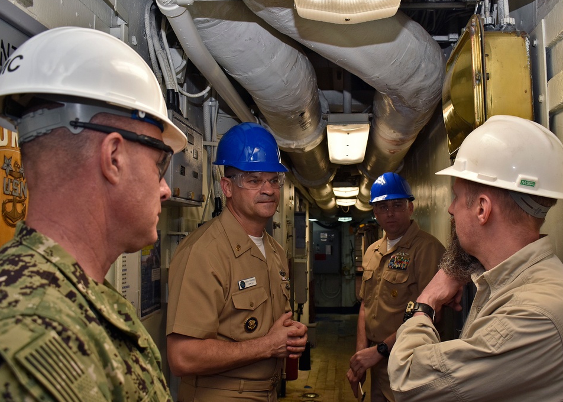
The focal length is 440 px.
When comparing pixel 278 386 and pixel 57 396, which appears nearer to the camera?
pixel 57 396

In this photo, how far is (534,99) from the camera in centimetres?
175

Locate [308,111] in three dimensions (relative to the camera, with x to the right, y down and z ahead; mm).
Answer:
(177, -589, 2876)

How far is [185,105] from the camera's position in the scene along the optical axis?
2.50 m

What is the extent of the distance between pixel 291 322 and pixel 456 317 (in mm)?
1424

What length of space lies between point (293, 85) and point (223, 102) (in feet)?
3.43

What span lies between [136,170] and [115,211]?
9 cm

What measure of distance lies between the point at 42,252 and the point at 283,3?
1.35 m

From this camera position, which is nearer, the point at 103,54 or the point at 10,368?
the point at 10,368

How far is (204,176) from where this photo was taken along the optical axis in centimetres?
288

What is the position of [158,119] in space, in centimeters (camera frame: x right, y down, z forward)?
(-27, -18, 97)

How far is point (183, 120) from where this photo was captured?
84.6 inches

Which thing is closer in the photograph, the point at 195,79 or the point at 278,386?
the point at 195,79

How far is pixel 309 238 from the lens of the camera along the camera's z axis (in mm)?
8757

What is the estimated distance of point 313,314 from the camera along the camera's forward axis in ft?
28.6

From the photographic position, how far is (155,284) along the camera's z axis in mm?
2232

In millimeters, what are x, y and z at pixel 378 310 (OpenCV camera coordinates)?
(650, 733, 2916)

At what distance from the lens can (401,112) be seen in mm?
2734

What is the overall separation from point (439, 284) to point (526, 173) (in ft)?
1.94

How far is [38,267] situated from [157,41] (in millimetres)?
1695

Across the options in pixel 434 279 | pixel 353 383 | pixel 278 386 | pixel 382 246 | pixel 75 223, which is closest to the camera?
pixel 75 223

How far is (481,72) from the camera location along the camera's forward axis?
1622 mm

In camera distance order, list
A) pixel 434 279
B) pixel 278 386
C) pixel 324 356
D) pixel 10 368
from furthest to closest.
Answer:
pixel 324 356, pixel 278 386, pixel 434 279, pixel 10 368
